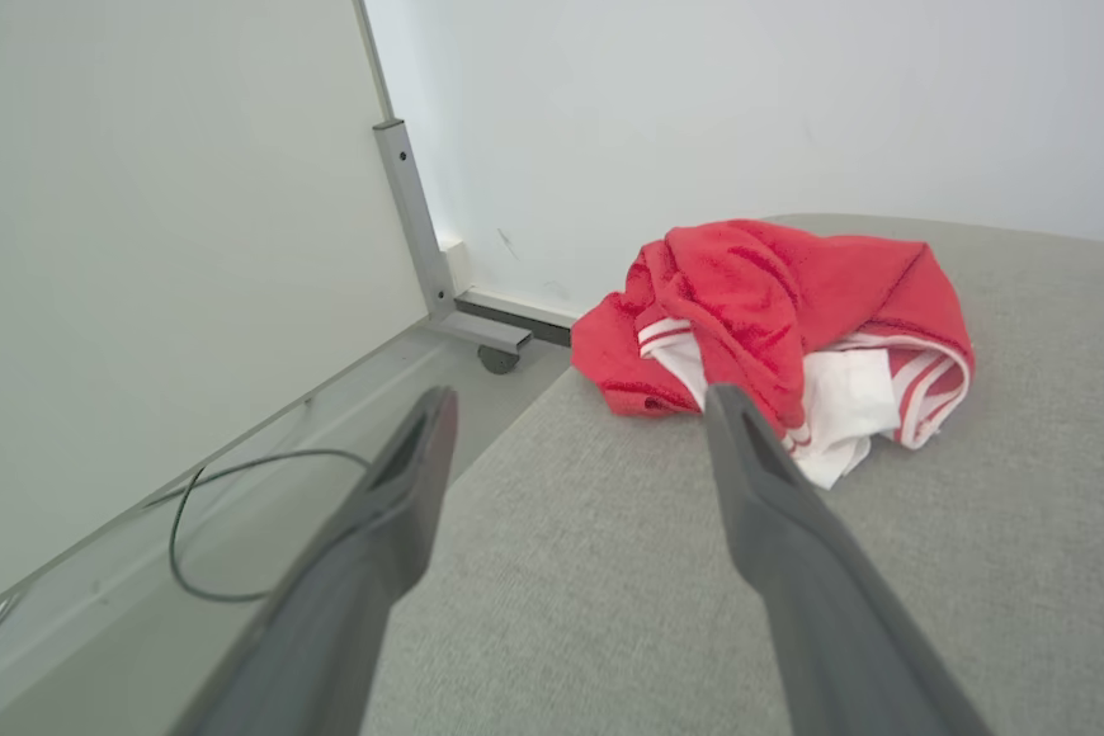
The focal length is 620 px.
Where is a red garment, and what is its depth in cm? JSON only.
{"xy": [781, 292], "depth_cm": 28.1}
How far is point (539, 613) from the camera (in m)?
0.25
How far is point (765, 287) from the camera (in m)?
0.28
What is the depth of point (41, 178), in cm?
55.4
